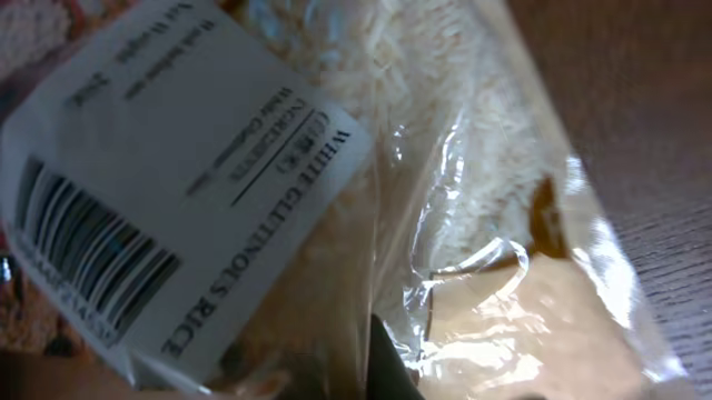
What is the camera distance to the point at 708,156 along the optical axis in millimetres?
102

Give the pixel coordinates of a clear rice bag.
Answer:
(335,200)

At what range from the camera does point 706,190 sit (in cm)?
10.4

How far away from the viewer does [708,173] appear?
0.10m

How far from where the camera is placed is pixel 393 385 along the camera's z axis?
60 millimetres
